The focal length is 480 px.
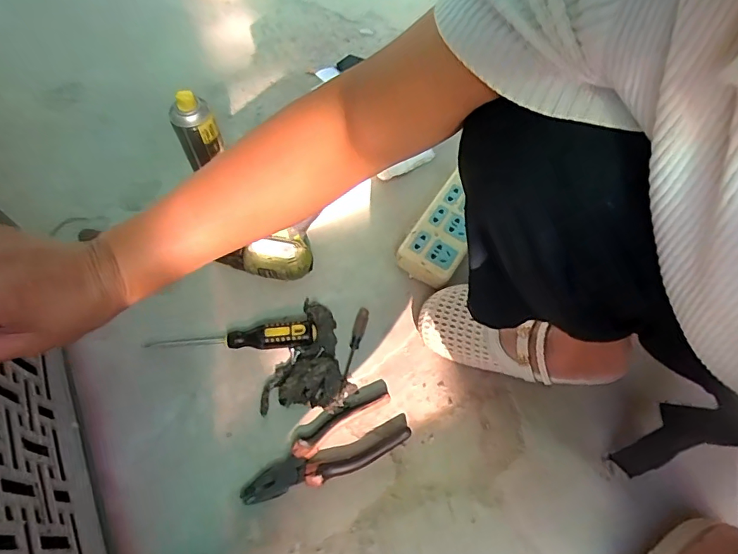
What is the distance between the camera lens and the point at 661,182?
0.640 ft

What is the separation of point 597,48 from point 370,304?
0.487 m

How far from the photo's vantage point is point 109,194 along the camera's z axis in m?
0.680

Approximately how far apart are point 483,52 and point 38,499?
42.1cm

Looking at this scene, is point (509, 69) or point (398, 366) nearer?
point (509, 69)

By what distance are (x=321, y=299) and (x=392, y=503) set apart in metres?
0.257

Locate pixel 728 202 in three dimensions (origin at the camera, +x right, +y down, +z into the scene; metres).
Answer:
(0.130, -0.027, 0.176)

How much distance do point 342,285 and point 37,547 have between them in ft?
1.345

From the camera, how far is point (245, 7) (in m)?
0.888

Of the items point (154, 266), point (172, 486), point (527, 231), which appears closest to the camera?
point (527, 231)

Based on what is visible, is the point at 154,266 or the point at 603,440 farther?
the point at 603,440

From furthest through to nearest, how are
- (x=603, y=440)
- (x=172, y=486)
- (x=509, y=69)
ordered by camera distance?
(x=603, y=440) > (x=172, y=486) > (x=509, y=69)

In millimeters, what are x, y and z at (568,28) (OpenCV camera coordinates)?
(79, -99, 191)

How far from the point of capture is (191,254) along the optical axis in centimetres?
35.4

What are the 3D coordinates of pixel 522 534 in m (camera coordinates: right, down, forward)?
(0.167, 0.281, 0.534)

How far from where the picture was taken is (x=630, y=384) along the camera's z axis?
23.22 inches

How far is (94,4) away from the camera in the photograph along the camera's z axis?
37.02 inches

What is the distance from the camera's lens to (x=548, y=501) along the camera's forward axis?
0.553 m

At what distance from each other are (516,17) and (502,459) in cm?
49.5

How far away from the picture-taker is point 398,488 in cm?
54.7

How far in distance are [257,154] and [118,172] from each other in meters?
0.516

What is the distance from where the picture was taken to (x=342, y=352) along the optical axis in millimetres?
624
